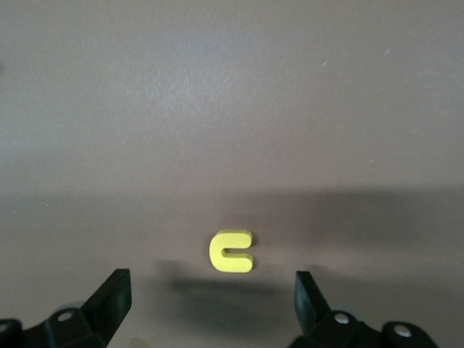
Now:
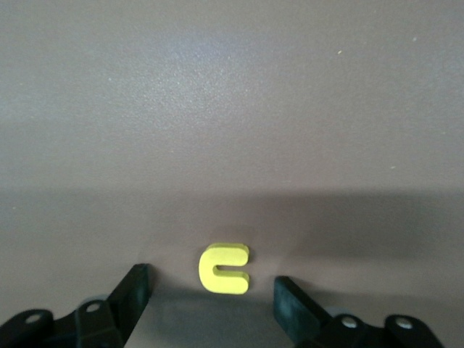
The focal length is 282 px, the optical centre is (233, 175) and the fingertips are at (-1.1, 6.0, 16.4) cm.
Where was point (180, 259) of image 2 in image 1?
[192, 245]
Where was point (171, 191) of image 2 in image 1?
[183, 186]
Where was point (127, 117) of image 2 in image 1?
[143, 123]
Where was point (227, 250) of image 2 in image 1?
[233, 236]
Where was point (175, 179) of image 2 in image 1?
[186, 176]
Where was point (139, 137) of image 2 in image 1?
[154, 140]
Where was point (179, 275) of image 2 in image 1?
[192, 257]
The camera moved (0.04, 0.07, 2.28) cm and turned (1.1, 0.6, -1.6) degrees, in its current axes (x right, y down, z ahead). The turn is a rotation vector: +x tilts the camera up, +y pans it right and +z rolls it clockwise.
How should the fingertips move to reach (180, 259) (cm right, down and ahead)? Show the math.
Match in image 1: (192, 245)
Lens distortion: small
Corrected for the turn = (192, 245) rotated by (-1.1, -0.6, 1.6) degrees = (187, 250)
Shift in y = 250 - 259 = -9 px, too small to triangulate
Depth ≈ 14.8 cm
Right of the camera = (x - centre x) × depth / focal length = (180 - 233) × 14.8 / 282 = -2.8 cm
Down from the camera = (y - centre y) × depth / focal length = (259 - 175) × 14.8 / 282 = 4.4 cm
Offset = (right, down, depth) - fingertips = (-2.8, 4.4, 14.8) - (-1.1, 6.0, 16.4) = (-1.7, -1.6, -1.6) cm
If I closed now, would that point be between the fingertips? maybe
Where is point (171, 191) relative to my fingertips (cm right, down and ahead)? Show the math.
Match in image 1: (183, 186)
Lens distortion: small
Corrected for the turn = (183, 186) rotated by (-1.1, -0.6, 1.6) degrees = (180, 190)
Shift in x = 180 - 171 = 9 px, too small to triangulate
Depth ≈ 14.6 cm
Right of the camera = (x - centre x) × depth / focal length = (171 - 233) × 14.6 / 282 = -3.2 cm
Down from the camera = (y - centre y) × depth / focal length = (191 - 175) × 14.6 / 282 = 0.8 cm
Offset = (right, down, depth) - fingertips = (-3.2, 0.8, 14.6) - (-1.1, 6.0, 16.4) = (-2.1, -5.2, -1.8) cm
If I closed now, would that point be between the fingertips? no
